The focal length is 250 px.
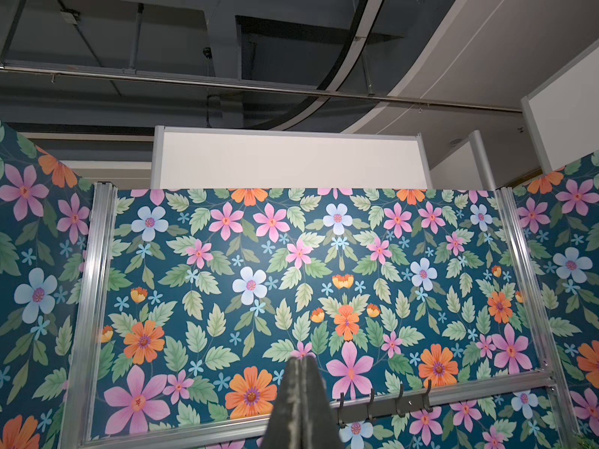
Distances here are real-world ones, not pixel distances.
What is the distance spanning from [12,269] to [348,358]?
685 millimetres

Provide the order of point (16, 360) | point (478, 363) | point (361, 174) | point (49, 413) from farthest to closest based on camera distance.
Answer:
point (361, 174)
point (478, 363)
point (49, 413)
point (16, 360)

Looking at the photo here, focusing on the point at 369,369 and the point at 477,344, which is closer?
the point at 369,369

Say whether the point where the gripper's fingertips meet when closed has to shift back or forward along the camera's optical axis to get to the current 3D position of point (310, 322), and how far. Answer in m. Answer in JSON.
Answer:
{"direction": "forward", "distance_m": 0.561}

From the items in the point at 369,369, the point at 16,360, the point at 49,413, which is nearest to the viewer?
the point at 16,360

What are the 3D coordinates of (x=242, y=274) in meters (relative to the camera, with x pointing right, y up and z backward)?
(-0.149, -0.123, -0.658)

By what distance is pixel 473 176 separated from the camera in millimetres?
995

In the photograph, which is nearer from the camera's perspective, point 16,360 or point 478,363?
point 16,360

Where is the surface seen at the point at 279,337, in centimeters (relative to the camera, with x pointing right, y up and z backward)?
(-4.9, -26.8, -63.7)

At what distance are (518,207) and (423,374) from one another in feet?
1.976

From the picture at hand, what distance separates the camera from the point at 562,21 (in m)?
1.440

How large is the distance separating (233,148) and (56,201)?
18.90 inches

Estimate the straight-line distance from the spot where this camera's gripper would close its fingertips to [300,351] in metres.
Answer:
0.597

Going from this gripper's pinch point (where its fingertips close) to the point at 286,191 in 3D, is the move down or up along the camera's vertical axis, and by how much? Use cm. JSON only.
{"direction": "up", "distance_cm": 14.2}

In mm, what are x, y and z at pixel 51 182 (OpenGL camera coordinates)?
(-474, 77, -492)

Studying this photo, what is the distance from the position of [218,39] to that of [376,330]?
2.166 meters

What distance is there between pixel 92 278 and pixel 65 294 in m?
0.059

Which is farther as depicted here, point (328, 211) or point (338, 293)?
point (328, 211)

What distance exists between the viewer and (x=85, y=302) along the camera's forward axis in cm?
56.7

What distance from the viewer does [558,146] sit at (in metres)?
0.732

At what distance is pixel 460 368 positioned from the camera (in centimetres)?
68.3

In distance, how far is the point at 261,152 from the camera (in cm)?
87.3

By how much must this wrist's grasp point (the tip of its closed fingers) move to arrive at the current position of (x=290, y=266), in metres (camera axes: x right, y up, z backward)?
(-0.027, -0.057, -0.588)

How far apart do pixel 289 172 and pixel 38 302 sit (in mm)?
669

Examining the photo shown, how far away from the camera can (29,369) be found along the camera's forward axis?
0.445 metres

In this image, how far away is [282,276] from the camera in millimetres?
674

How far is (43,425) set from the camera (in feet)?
1.550
